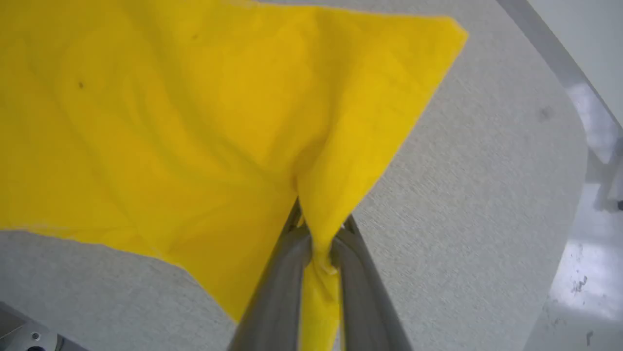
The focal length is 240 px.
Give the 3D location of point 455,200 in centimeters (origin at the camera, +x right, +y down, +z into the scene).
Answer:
(12.6, 2.2, 20.9)

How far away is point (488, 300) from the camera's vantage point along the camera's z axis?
221mm

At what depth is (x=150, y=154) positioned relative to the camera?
0.14m

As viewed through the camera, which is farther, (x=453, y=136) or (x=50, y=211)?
(x=453, y=136)

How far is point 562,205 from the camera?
265mm

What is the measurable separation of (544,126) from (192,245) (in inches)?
14.52

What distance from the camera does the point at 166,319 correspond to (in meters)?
0.15

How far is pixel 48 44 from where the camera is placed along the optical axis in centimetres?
13.2

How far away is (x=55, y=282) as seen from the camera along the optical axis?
0.14 metres

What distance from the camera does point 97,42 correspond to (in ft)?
0.45

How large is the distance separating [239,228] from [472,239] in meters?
0.20

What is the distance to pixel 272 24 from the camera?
14.7cm

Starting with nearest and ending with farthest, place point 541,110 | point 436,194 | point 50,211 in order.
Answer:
point 50,211 < point 436,194 < point 541,110

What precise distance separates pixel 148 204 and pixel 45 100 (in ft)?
0.29

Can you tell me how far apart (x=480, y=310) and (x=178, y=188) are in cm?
27.4

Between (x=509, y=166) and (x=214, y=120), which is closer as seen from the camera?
(x=214, y=120)

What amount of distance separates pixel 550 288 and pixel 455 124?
0.715 feet

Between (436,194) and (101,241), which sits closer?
(101,241)

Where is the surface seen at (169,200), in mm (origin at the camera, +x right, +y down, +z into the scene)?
(-86, 16, 145)

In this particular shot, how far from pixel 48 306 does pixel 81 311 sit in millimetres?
21

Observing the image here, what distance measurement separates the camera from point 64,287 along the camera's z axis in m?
0.14

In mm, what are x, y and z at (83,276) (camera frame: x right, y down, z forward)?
(-144, 64, 145)

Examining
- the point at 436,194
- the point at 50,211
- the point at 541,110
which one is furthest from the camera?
the point at 541,110
